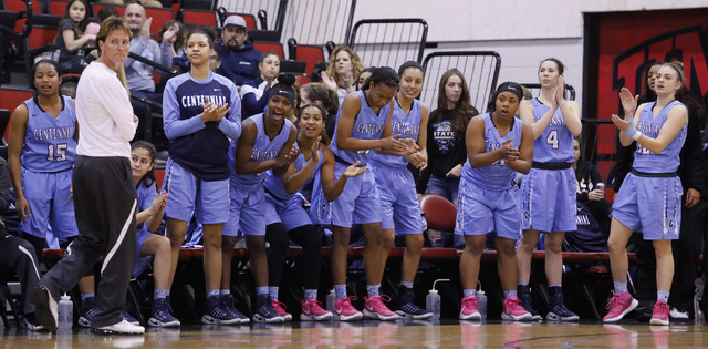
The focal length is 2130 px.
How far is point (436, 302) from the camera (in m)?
15.359
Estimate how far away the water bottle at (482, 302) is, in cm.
1564.5
